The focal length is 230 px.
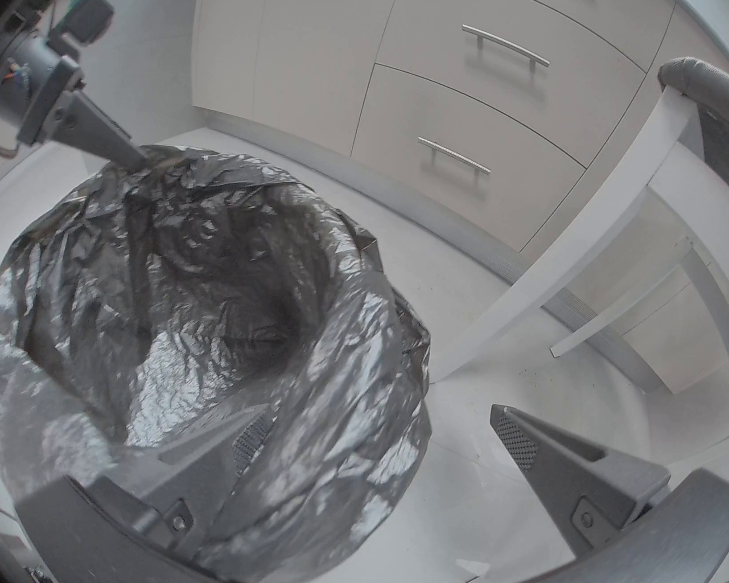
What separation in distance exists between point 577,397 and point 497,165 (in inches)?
21.48

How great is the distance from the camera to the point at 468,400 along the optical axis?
0.33m

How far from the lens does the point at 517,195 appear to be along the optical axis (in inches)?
14.96

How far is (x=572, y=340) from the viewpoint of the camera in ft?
1.28

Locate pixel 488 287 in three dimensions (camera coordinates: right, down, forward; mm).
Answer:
(303, -10, 521)

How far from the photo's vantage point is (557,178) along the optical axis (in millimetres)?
317

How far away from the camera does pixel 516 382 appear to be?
1.227 feet

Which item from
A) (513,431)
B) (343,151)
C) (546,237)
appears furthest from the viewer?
(343,151)

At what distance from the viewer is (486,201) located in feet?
1.38

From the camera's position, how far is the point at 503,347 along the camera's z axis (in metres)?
0.42

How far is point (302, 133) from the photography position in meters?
0.53

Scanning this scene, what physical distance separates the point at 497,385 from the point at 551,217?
34.4 centimetres

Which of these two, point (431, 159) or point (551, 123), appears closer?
point (551, 123)

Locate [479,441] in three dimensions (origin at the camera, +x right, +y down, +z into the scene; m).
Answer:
(0.177, 0.234, 0.293)

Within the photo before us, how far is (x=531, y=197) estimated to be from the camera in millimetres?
367

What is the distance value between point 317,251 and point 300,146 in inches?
26.74

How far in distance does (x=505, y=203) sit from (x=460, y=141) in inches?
5.97

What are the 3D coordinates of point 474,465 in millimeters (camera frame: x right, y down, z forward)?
(160, 258, 269)

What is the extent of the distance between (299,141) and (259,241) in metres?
0.63

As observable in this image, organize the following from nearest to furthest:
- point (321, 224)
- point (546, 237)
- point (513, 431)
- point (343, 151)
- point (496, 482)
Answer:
point (513, 431)
point (321, 224)
point (496, 482)
point (546, 237)
point (343, 151)

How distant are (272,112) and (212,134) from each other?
41.2cm

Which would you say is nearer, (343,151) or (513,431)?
(513,431)

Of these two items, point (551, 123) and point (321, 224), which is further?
point (551, 123)
